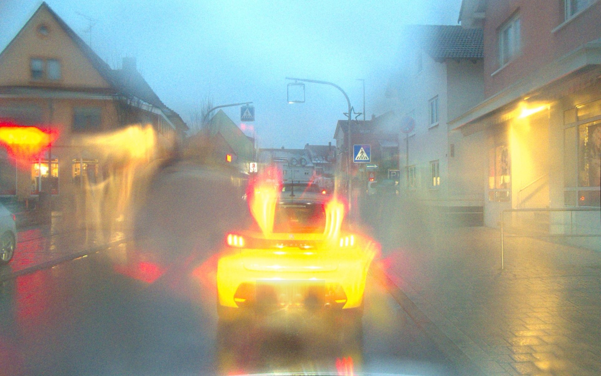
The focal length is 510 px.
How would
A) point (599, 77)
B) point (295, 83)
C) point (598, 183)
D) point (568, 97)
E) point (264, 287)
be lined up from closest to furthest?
point (264, 287) → point (599, 77) → point (598, 183) → point (568, 97) → point (295, 83)

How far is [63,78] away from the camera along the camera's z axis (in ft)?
111

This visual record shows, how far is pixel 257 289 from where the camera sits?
519 cm

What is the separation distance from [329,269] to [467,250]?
659 centimetres

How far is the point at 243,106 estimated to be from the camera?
28.5 metres

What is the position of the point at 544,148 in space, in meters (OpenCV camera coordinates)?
(6.54, -0.97, 13.83)

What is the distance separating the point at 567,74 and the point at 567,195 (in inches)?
131

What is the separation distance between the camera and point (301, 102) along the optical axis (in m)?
22.2

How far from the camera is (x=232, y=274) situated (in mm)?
5382

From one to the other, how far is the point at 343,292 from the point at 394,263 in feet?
15.9

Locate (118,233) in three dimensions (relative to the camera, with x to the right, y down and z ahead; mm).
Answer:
(-6715, 1661, 18146)

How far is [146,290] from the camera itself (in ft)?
24.0

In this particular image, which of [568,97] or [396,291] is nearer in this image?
[396,291]

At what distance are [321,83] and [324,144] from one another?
2.55 metres

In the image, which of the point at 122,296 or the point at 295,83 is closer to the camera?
the point at 122,296

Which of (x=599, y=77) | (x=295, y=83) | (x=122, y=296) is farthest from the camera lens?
(x=295, y=83)

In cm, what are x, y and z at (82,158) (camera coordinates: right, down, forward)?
(-1457, -168, 3301)

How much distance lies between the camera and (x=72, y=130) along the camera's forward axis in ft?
111

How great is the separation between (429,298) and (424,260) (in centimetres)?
334

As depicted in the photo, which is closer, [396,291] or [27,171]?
[396,291]

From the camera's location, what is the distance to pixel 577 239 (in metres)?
11.1

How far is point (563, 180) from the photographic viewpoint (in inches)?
453

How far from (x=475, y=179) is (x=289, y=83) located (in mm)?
8910
